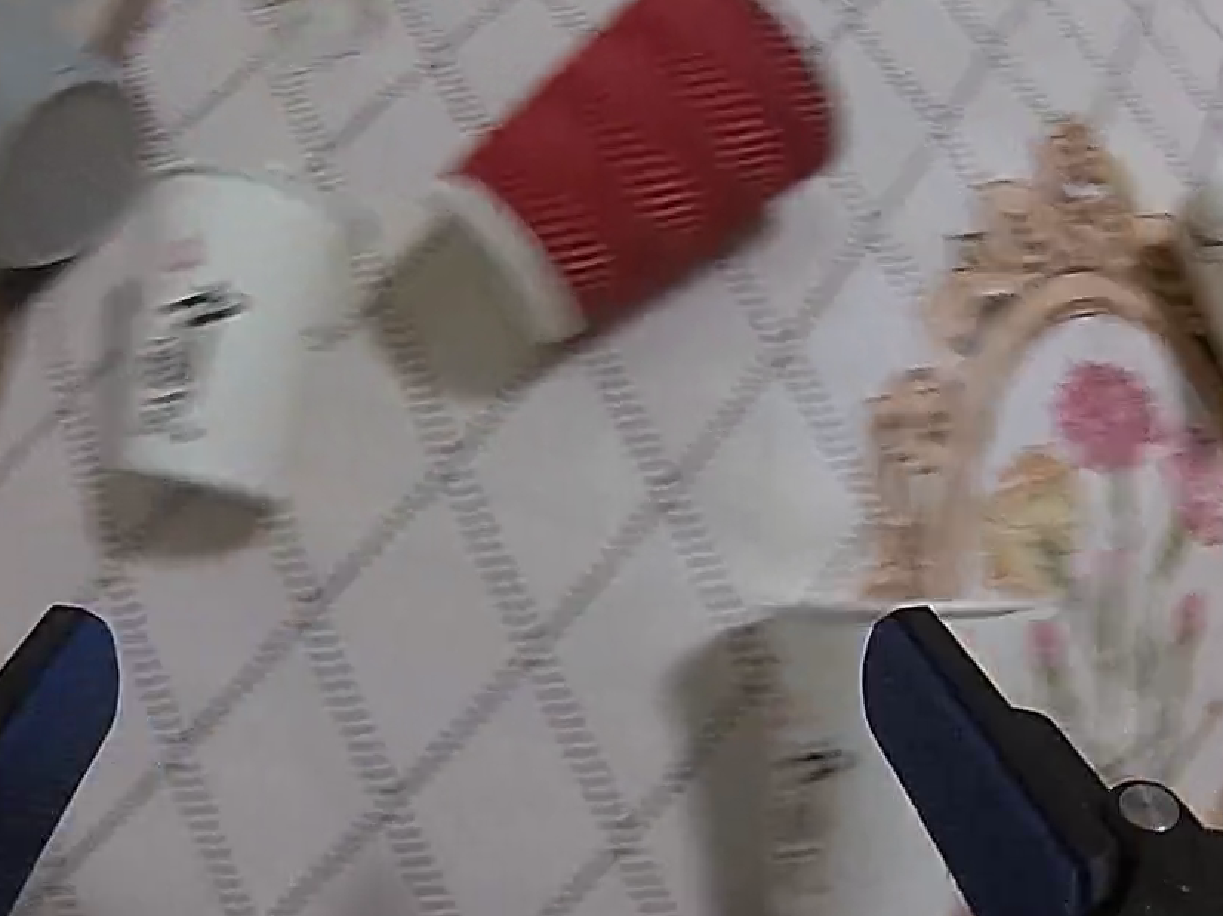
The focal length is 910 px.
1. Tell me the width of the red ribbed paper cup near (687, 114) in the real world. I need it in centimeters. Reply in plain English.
From the image, the width of the red ribbed paper cup near (687, 114) is estimated at 8.2 centimeters.
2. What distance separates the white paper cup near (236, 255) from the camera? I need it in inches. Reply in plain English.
The camera sees the white paper cup near (236, 255) at a depth of 10.4 inches.
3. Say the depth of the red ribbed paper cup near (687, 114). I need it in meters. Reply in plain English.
The camera sees the red ribbed paper cup near (687, 114) at a depth of 0.273 meters.
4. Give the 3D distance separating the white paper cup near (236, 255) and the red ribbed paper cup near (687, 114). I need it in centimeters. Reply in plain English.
The white paper cup near (236, 255) and the red ribbed paper cup near (687, 114) are 14.5 centimeters apart.
